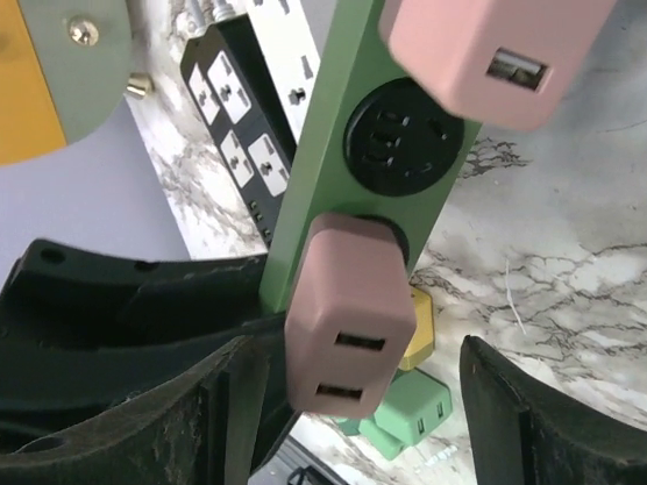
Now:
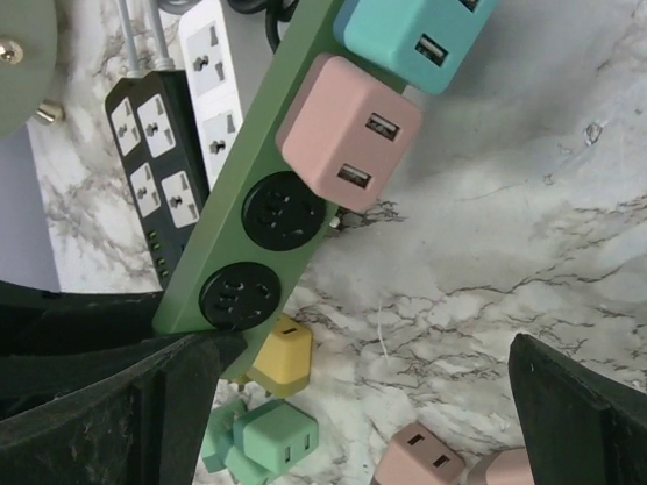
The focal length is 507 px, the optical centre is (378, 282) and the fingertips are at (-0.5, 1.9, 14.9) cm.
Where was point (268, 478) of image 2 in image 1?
[403, 446]
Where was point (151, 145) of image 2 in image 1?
[230, 111]
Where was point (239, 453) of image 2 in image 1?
[371, 423]
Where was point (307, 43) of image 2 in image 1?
out of view
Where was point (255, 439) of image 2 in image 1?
[386, 411]
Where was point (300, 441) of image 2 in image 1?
[433, 410]
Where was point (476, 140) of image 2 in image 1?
[626, 43]
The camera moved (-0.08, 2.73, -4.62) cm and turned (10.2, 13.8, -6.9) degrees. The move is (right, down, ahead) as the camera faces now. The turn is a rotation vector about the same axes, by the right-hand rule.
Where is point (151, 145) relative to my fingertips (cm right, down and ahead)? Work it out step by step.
Same point in image 1: (230, 111)
Lens distortion: small
With the camera's turn undone = (230, 111) rotated by (-10.2, -13.8, 6.9) degrees = (114, 170)
Shift in x = 114 − 151 = -37 px
Pixels from centre = 114 − 378 = -264 px
Depth = (focal length × move right − pixels from centre × move ahead) / shift = (507 × (-0.08) − (-264) × (-4.62)) / (-37) = (-40.56 − 1219.68) / (-37) = -1260.24 / (-37) = 34.1 cm
Right of the camera = (x − centre x) × depth / focal length = (151 − 378) × 34.1 / 507 = -15.3 cm
Down from the camera = (y − centre y) × depth / focal length = (145 − 282) × 34.1 / 507 = -9.2 cm
Offset = (right, down, depth) − fingertips = (-15.3, -9.2, 34.1) − (-0.5, 1.9, 14.9) = (-14.8, -11.1, 19.2) cm
If I closed now, would that point be between the fingertips? no
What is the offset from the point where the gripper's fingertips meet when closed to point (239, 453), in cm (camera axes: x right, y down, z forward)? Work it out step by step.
Same point in image 1: (371, 423)
Lens distortion: small
With the camera's turn undone = (371, 423) rotated by (-10.2, -13.8, 6.9) degrees = (216, 525)
Shift in y = 525 − 453 = 72 px
Pixels from centre = 525 − 282 = 243 px
Depth = (focal length × move down − pixels from centre × move ahead) / shift = (507 × 2.73 − 243 × (-4.62)) / 72 = (1384.11 − (-1122.66)) / 72 = 2506.77 / 72 = 34.8 cm
Right of the camera = (x − centre x) × depth / focal length = (239 − 378) × 34.8 / 507 = -9.5 cm
Down from the camera = (y − centre y) × depth / focal length = (453 − 282) × 34.8 / 507 = 11.7 cm
Offset = (right, down, depth) − fingertips = (-9.5, 11.7, 34.8) − (-0.5, 1.9, 14.9) = (-9.0, 9.8, 19.9) cm
If I closed now, would that point be between the fingertips? no
